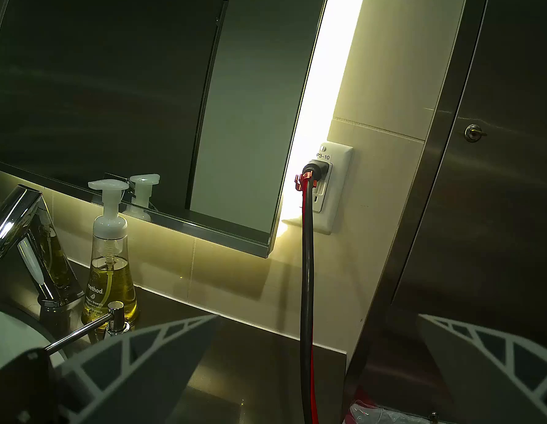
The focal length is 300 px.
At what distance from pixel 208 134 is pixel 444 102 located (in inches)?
11.39

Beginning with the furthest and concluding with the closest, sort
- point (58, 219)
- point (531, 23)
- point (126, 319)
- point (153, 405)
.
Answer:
point (58, 219), point (126, 319), point (531, 23), point (153, 405)

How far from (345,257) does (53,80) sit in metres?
0.505

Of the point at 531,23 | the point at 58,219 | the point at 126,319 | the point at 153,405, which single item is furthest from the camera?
the point at 58,219

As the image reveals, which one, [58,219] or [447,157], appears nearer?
[447,157]

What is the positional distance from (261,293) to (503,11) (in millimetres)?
504

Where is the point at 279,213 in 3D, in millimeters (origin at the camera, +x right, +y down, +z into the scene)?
(6, 1, 372)

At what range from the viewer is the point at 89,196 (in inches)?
16.78

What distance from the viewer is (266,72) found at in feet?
1.111

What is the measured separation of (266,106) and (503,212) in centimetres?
32.6

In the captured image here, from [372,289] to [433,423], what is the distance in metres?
0.365

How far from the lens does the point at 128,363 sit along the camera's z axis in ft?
0.236

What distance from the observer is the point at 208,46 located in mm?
351

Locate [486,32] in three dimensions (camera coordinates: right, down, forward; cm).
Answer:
(24.9, -22.3, 30.5)

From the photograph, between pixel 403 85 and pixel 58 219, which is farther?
pixel 58 219

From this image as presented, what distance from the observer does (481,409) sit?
0.206 feet

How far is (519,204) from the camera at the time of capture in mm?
328

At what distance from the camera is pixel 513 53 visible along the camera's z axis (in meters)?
0.299

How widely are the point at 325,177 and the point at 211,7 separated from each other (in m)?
0.243

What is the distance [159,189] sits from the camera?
1.333 feet

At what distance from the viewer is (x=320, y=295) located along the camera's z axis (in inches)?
17.00

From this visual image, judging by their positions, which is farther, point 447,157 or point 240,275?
point 240,275

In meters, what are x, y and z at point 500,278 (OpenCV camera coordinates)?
(0.311, 0.088, 0.352)
